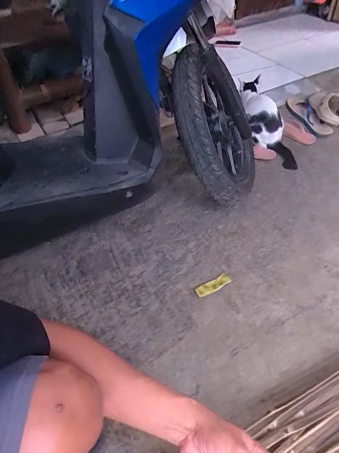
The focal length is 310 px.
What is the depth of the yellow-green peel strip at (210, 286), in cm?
84.4
